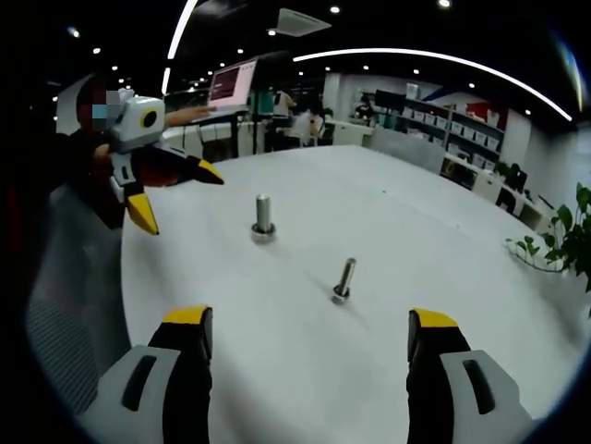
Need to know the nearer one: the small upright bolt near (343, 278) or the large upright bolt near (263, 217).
small upright bolt
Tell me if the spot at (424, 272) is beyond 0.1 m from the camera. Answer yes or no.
Yes.
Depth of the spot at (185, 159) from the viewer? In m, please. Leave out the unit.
0.227
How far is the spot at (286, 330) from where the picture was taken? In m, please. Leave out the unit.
0.170
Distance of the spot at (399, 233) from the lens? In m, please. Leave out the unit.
0.326
